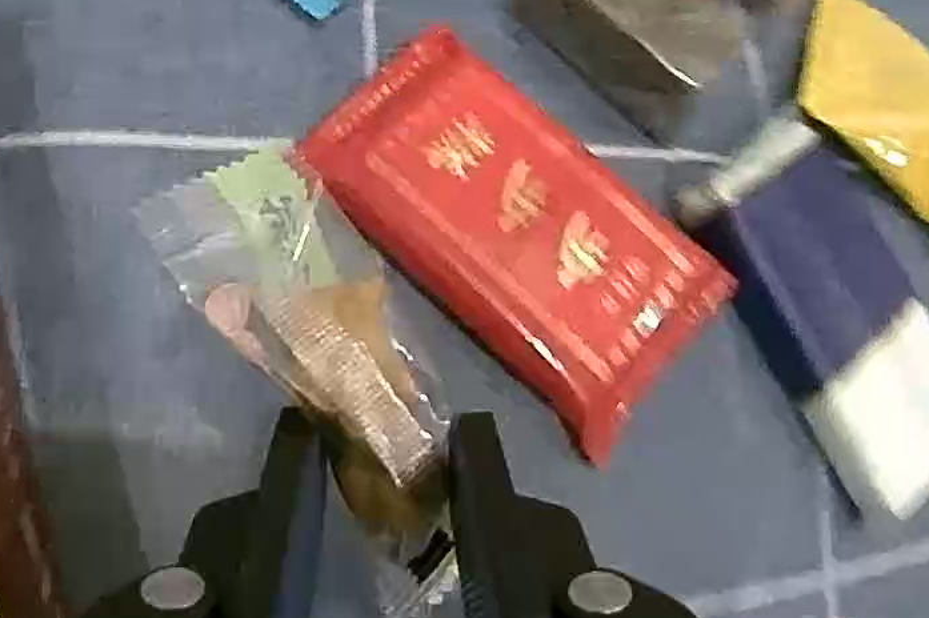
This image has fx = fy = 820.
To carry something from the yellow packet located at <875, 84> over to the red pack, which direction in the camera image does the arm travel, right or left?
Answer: left
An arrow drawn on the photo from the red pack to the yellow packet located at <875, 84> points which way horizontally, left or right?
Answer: right
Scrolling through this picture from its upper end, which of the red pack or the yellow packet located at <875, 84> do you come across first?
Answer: the yellow packet
